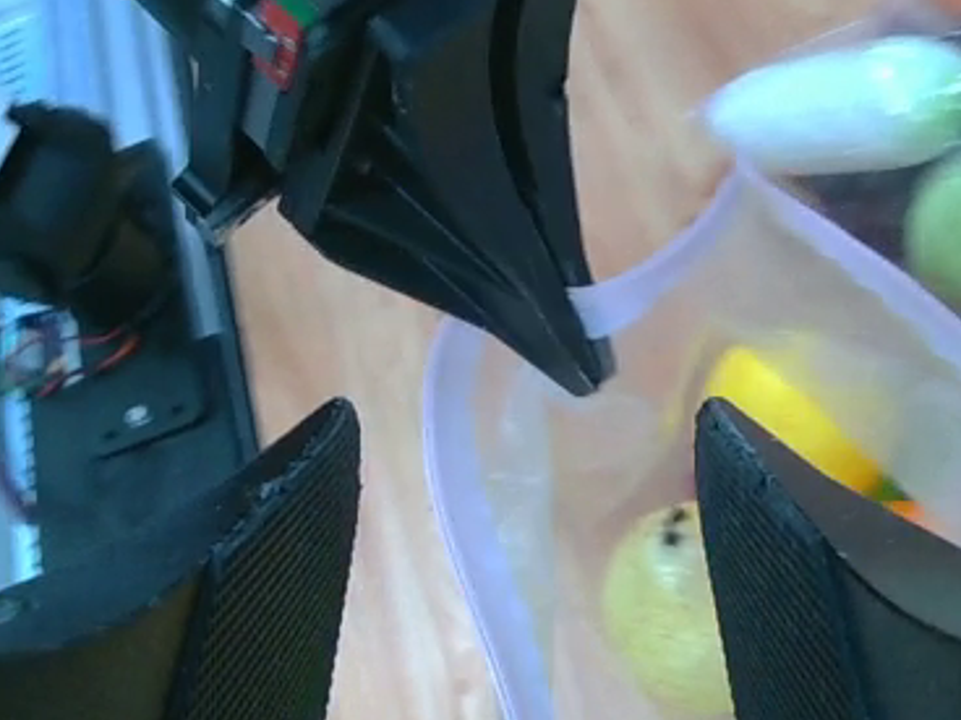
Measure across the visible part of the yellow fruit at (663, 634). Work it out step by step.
Actual size ≈ 6.8 cm
Endpoints: (643, 519), (677, 709)
Size in pixels = √((677 - 643)² + (709 - 519)²) = 193 px
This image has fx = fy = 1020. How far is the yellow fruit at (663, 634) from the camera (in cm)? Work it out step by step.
Distance from the camera = focal length · actual size / size in pixels = 1020 · 6.8 / 193 = 35.9 cm
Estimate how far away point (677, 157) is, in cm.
56.4
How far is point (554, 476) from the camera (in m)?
0.502
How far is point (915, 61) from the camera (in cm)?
41.4
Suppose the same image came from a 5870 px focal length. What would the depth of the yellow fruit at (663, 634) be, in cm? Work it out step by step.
Distance from the camera = focal length · actual size / size in pixels = 5870 · 6.8 / 193 = 206.8 cm
